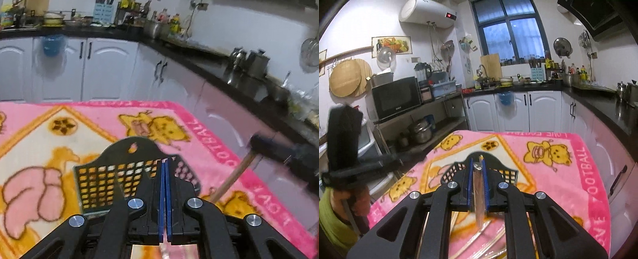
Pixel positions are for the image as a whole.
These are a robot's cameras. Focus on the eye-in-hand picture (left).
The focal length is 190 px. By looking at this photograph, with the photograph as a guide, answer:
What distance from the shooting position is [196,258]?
0.867 ft

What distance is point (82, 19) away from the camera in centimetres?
130.1

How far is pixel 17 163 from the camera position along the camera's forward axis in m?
0.325

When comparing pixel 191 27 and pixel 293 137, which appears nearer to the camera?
pixel 293 137

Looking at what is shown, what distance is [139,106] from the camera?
68.5 cm

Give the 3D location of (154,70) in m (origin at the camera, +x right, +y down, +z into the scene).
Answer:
(-0.034, -0.379, 1.165)

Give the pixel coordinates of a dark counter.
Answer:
(222, 62)

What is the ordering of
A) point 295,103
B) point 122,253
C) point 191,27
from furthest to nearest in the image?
1. point 191,27
2. point 295,103
3. point 122,253

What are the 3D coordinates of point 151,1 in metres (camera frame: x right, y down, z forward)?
(-0.089, -1.329, 1.621)

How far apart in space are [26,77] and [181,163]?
4.481ft

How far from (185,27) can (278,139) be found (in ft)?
4.784

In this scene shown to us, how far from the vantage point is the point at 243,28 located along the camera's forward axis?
1.117m

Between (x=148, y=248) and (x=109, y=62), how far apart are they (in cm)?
133.0

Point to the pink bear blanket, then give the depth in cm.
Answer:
(24,148), 36.8 cm

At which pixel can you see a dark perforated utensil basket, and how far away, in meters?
(107,184), 0.275 meters

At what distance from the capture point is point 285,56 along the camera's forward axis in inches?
34.48

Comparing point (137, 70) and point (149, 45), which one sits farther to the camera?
point (137, 70)

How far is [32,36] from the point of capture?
0.950m

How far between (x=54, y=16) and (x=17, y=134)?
134.9 cm

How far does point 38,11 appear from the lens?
46.47 inches
